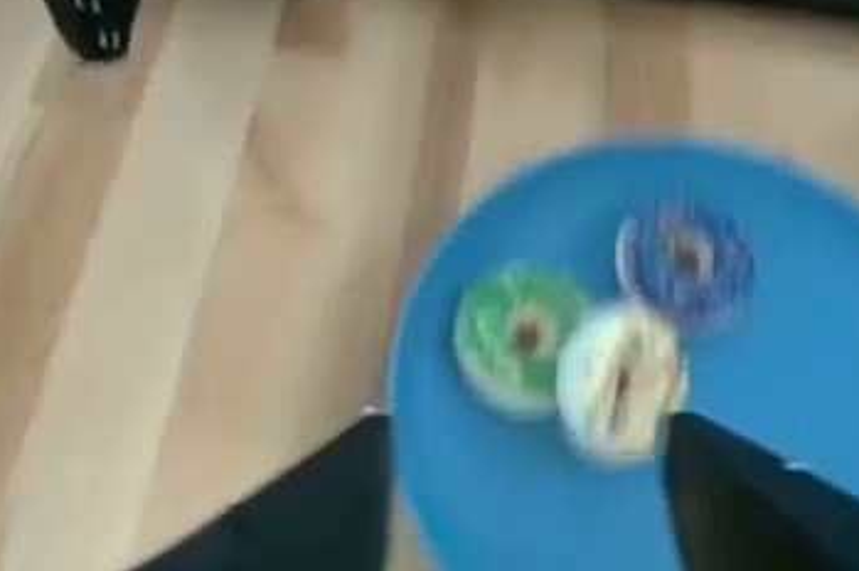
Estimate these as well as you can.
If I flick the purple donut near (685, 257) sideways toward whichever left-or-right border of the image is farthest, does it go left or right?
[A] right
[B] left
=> B
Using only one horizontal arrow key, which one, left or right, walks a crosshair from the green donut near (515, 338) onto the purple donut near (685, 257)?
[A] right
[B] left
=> A
